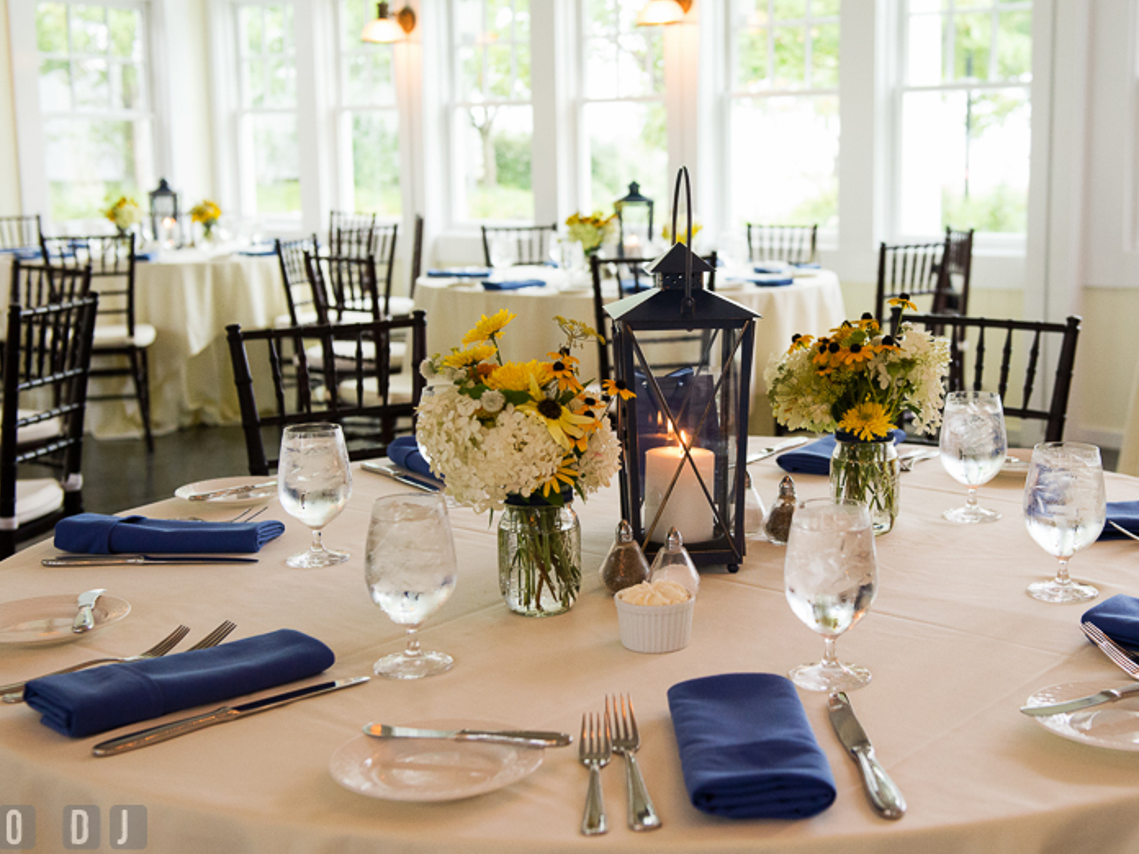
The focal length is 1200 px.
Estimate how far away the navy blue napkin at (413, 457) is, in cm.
202.9
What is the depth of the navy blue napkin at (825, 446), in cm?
204.5
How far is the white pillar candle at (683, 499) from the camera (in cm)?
151.2
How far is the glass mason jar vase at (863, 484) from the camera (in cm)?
167.5
